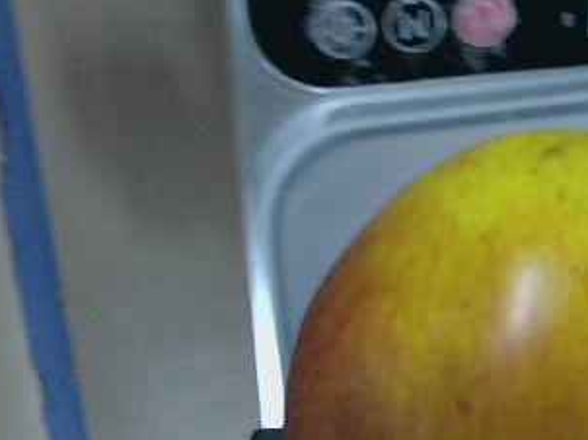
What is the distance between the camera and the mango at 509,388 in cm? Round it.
11 centimeters
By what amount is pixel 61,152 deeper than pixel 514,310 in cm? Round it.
10 centimeters
